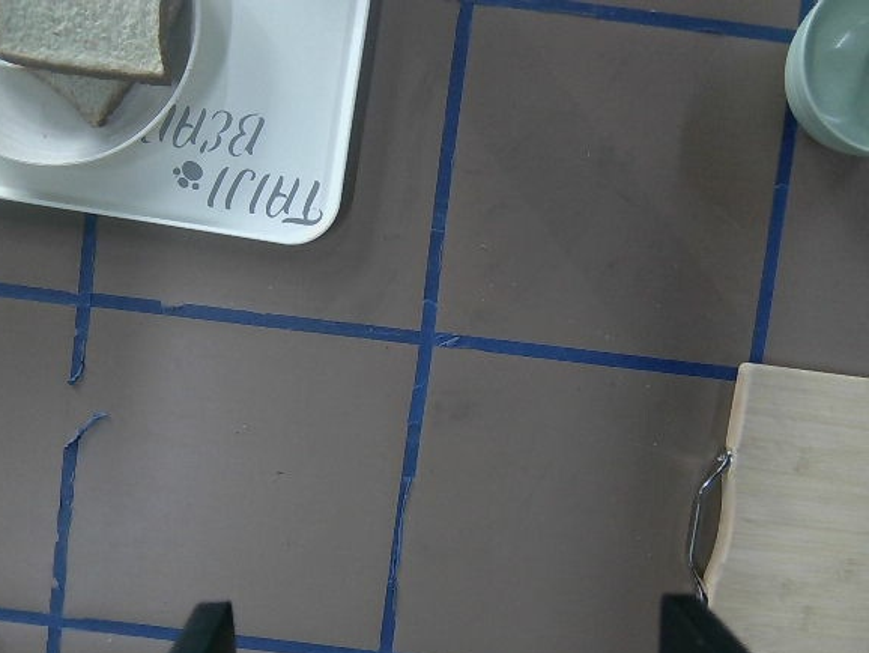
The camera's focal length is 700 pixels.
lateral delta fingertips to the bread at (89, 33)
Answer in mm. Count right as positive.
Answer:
-203
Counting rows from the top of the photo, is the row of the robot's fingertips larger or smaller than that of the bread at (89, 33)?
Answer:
larger
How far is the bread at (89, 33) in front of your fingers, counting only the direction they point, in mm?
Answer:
307
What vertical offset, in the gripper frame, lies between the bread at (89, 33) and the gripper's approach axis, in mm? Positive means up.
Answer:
232
